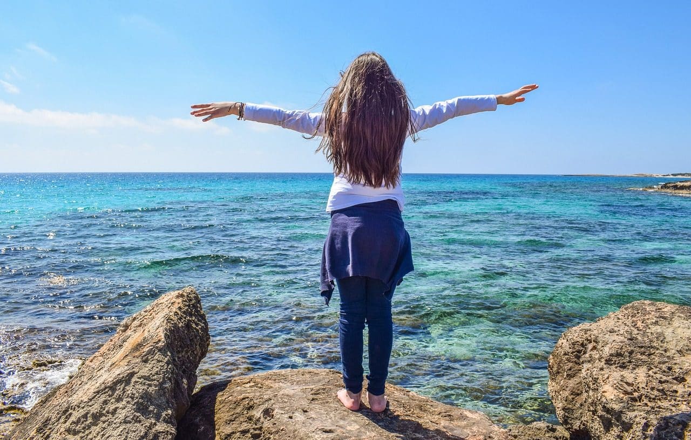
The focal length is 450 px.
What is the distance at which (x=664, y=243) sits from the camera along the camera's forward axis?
14.6 meters

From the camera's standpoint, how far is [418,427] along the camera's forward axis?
3.13m

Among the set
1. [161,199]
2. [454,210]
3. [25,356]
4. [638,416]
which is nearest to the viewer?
[638,416]

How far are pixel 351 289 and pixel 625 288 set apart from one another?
8385 millimetres

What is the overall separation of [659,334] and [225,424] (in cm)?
303

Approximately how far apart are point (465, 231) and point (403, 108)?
1542cm

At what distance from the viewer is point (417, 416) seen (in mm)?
3318

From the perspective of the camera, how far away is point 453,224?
2023cm

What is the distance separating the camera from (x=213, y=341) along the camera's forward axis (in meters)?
6.52

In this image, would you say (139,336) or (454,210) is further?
(454,210)

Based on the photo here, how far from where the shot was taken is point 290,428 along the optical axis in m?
2.89

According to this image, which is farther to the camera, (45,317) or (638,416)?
(45,317)

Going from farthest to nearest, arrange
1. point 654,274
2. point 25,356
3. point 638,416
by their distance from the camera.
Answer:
point 654,274
point 25,356
point 638,416

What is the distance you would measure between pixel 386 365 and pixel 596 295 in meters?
7.11

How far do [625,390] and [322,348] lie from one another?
4113mm

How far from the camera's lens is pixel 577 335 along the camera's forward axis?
3434 mm

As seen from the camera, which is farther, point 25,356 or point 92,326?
point 92,326

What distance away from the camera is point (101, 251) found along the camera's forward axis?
1356cm

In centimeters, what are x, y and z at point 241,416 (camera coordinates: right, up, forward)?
(-72, -137, 315)

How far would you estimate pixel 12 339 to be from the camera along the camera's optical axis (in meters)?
6.63

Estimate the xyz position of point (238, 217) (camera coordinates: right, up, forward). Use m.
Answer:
(-5.41, 0.12, 23.03)

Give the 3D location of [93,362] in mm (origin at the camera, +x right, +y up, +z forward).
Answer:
(-1960, -1105, 3525)

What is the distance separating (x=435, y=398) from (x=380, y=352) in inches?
87.1
